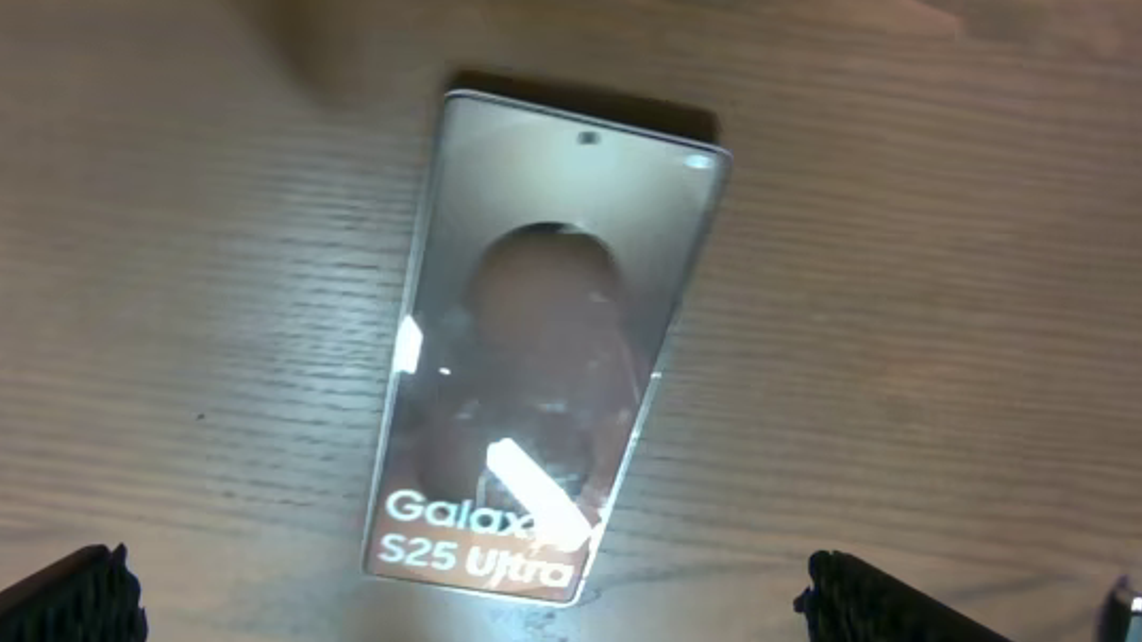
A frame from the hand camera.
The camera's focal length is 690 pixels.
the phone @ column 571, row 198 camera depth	18.8 cm.
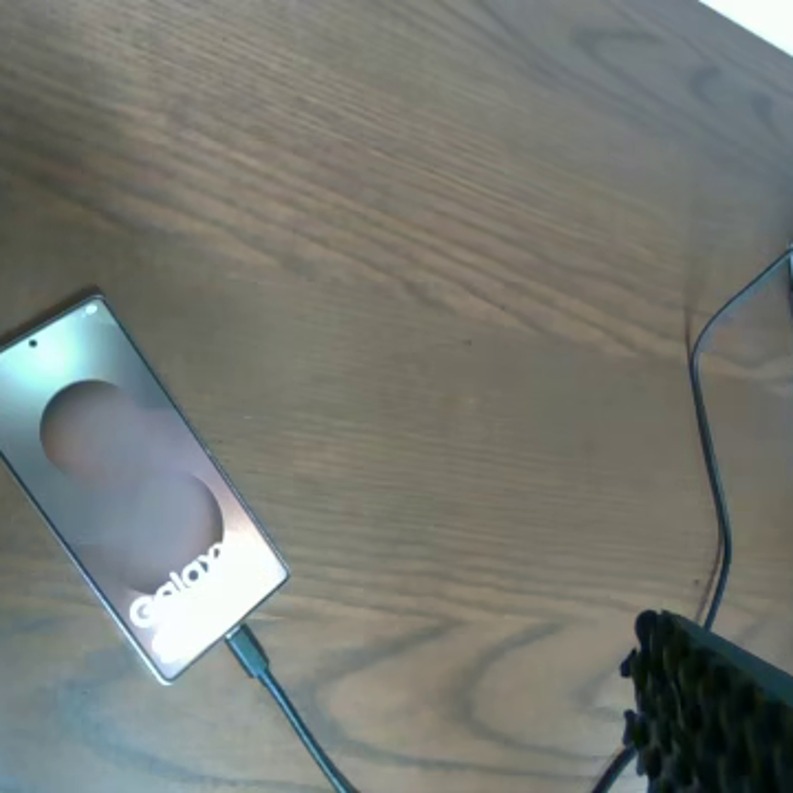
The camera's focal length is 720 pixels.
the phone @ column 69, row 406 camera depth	31.9 cm.
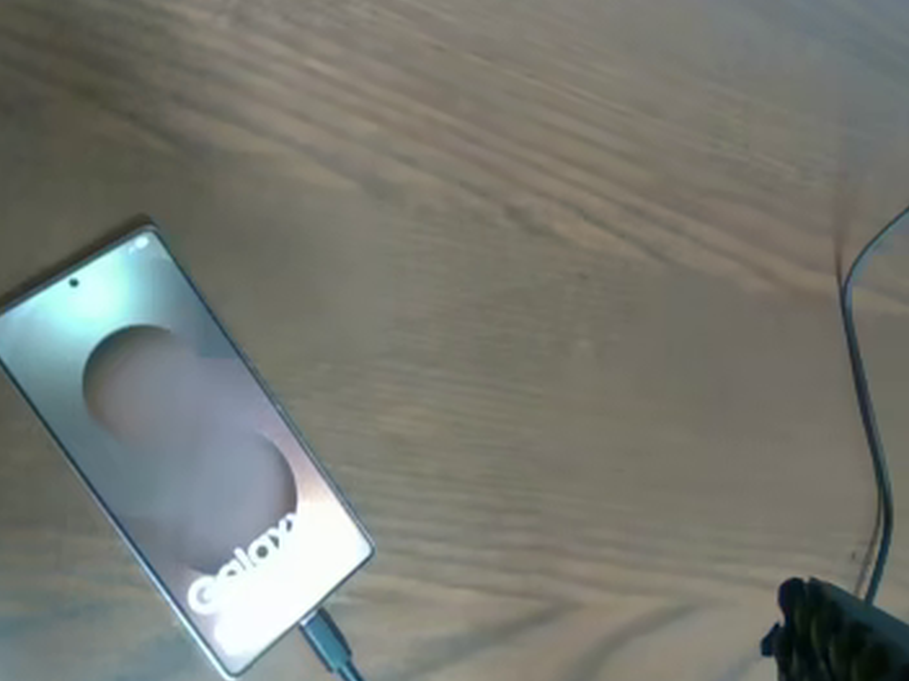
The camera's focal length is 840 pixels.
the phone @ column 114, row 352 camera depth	32.1 cm.
